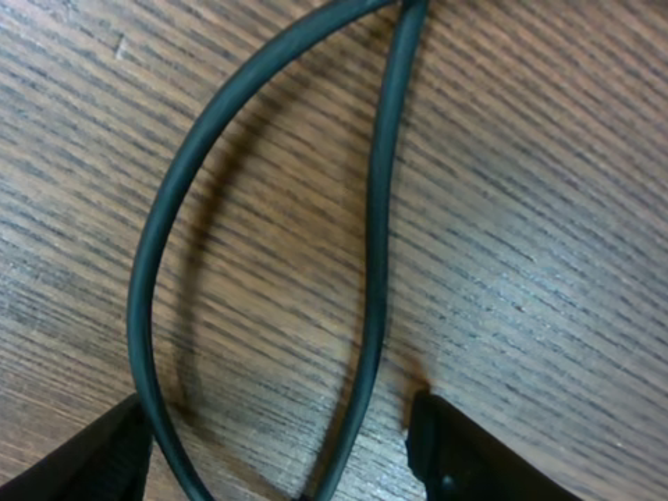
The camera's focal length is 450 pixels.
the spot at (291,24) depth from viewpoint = 68 mm
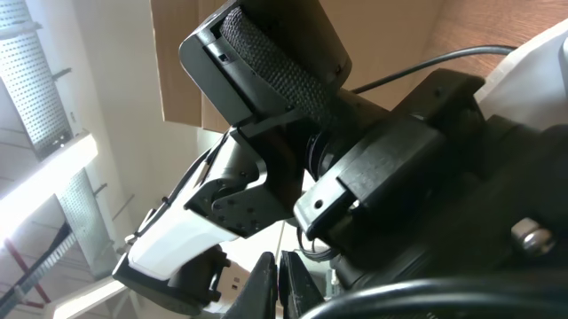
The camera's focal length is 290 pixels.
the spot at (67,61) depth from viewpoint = 2080 mm
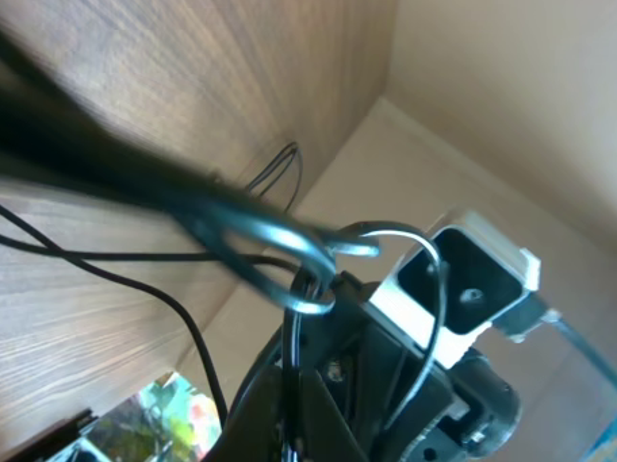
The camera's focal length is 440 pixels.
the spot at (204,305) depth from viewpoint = 830 mm
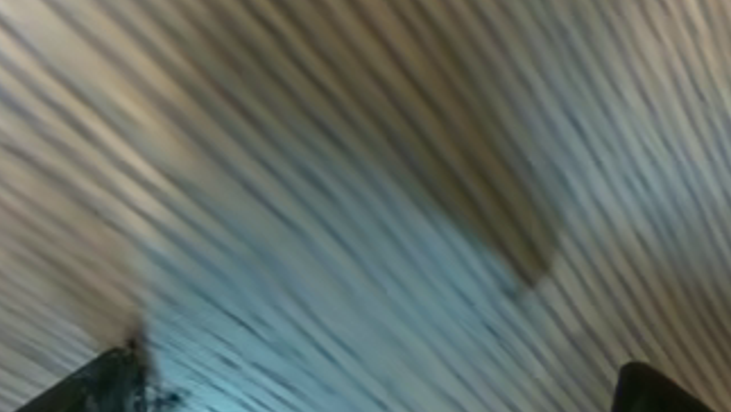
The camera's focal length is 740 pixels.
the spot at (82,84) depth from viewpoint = 80 mm
